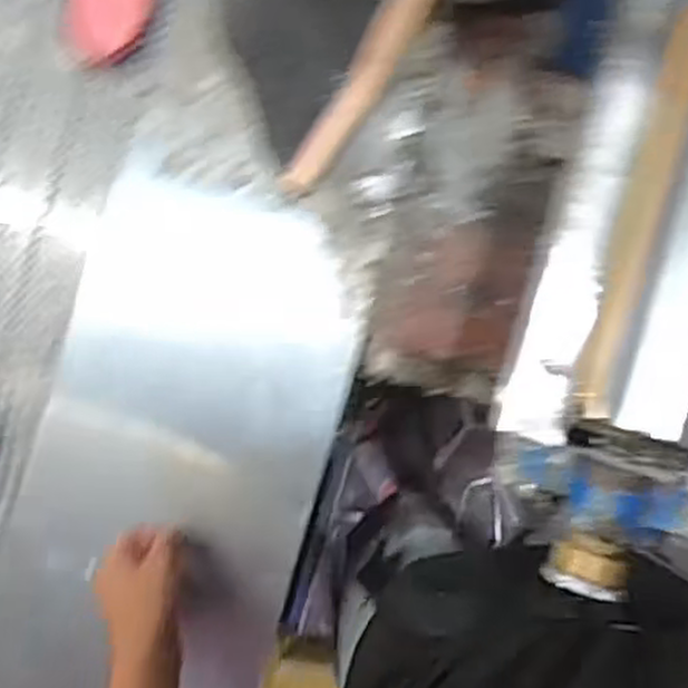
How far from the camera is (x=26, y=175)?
809 mm

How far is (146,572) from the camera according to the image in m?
0.669

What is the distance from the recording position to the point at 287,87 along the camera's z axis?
748 millimetres

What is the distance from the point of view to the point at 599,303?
1.470ft

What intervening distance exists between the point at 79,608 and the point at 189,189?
1.231 ft

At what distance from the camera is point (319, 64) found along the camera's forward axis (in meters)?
0.748

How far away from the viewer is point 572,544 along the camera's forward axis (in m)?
0.449

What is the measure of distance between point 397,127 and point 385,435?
2.517ft

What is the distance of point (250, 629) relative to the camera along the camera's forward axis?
0.724m

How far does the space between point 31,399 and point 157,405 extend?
0.141 metres

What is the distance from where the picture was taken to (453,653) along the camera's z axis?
18.72 inches

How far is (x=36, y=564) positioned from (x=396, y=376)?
36.4cm

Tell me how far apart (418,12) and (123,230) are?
1.029 feet

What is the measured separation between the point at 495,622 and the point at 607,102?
297mm

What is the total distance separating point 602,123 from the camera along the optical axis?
46.4cm

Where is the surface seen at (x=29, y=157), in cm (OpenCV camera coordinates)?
(-30.3, -18.1, 80.8)

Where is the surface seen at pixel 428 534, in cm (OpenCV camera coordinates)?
(7.0, 15.6, 74.1)

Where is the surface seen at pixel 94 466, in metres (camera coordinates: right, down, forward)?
(-0.214, 0.102, 0.747)
